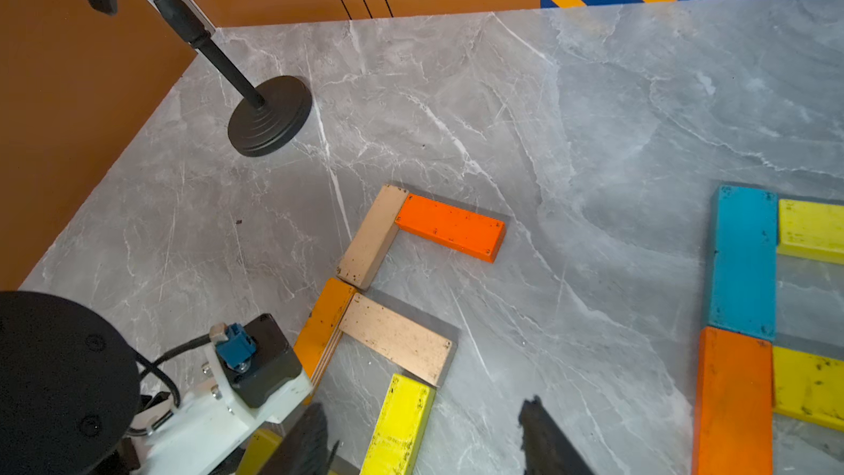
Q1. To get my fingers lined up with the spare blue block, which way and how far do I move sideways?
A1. right 186 millimetres

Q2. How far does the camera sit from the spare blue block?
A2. about 213 millimetres

